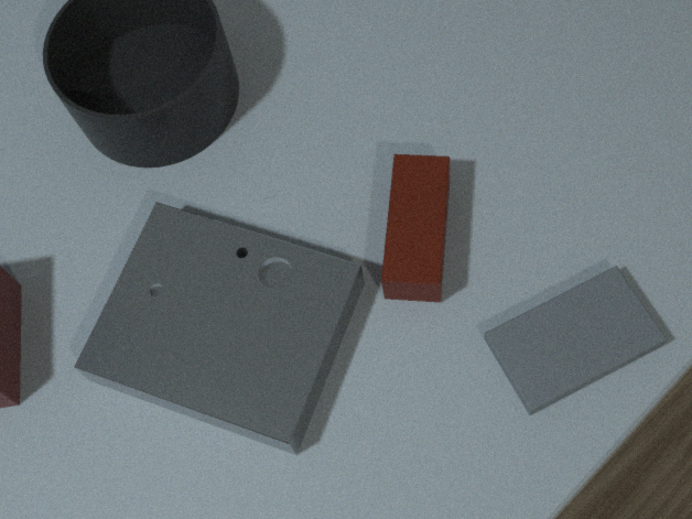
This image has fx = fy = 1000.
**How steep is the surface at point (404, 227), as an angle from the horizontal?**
0 deg

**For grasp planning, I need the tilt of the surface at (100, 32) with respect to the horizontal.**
89 deg

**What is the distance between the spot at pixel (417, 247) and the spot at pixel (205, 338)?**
12.4 cm

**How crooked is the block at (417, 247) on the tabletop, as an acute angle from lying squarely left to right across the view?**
84 deg

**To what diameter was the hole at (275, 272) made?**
1.9 cm

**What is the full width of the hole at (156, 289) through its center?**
0.8 cm

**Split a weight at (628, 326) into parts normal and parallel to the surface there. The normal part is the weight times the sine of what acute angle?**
90 deg

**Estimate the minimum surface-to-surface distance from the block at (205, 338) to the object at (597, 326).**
7.4 cm

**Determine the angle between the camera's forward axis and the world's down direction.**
25 deg

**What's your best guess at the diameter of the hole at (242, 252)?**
0.7 cm

